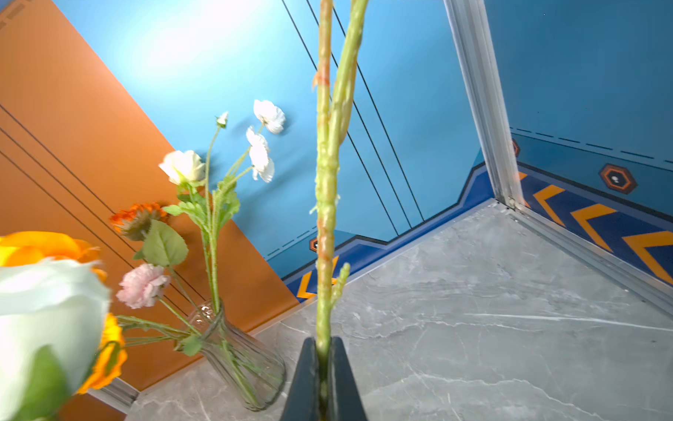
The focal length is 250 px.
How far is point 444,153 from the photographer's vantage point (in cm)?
58.3

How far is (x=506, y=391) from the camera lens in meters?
0.344

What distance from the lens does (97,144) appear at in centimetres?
46.7

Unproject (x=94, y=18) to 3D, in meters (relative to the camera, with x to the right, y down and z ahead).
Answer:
(-0.403, -0.299, 0.390)

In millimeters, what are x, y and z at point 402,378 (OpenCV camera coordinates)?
(106, 255, 413)

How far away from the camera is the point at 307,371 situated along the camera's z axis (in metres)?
0.075

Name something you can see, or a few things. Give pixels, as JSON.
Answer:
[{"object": "glass vase", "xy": [241, 369]}]

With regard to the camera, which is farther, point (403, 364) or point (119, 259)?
point (119, 259)

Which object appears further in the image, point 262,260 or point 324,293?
point 262,260

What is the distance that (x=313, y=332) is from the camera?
57.3 cm

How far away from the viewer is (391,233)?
65.2 cm

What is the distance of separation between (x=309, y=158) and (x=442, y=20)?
0.348 metres

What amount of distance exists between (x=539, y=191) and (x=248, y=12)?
0.650 metres

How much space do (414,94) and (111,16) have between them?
556mm

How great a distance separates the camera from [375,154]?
56.0 centimetres

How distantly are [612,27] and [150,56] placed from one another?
65.5 cm

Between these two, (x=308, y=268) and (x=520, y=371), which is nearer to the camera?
(x=520, y=371)

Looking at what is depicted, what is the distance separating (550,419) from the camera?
0.308 metres
